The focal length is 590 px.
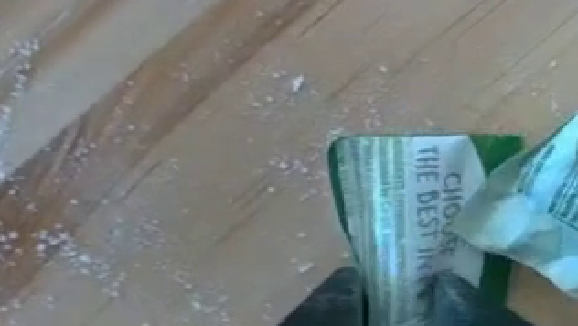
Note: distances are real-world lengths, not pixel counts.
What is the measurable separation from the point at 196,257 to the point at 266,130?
2.0 cm

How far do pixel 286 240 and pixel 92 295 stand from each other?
0.027 meters

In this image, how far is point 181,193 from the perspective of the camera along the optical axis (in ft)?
0.272

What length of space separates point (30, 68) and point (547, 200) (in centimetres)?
7.1

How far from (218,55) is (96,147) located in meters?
0.020

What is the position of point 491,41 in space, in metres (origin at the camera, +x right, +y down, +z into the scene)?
(0.028, -0.017, 0.080)

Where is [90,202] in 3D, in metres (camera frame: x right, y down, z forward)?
(-0.026, 0.005, 0.082)

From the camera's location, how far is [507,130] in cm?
8.1

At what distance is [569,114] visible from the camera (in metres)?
0.081

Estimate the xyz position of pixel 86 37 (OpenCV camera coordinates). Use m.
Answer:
(-0.026, -0.016, 0.080)

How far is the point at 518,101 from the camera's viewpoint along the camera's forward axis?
8.1cm

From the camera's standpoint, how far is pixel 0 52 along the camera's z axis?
80mm

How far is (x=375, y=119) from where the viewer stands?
80 millimetres

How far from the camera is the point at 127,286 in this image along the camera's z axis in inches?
3.21

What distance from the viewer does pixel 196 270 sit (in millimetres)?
83

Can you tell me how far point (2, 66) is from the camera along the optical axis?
81 mm

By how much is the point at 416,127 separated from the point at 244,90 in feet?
0.078

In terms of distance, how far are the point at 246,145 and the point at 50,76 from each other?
0.087 ft
